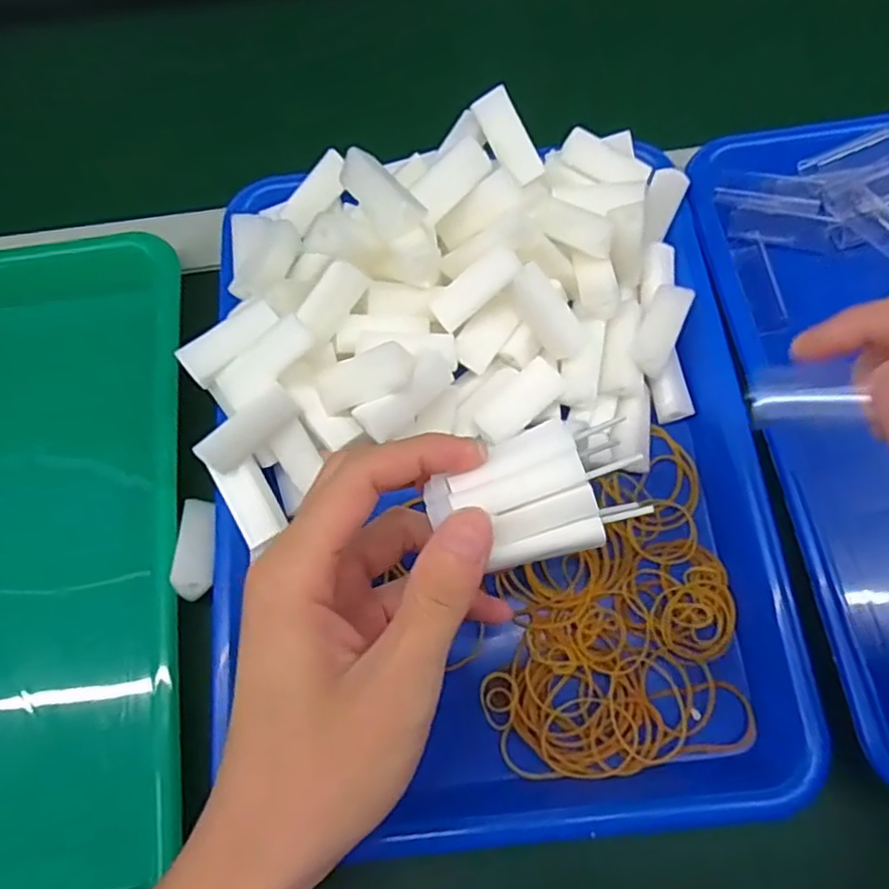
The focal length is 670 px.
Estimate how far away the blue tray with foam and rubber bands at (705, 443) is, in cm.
30.0
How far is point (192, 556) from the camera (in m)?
0.30
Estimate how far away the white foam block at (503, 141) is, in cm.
32.5
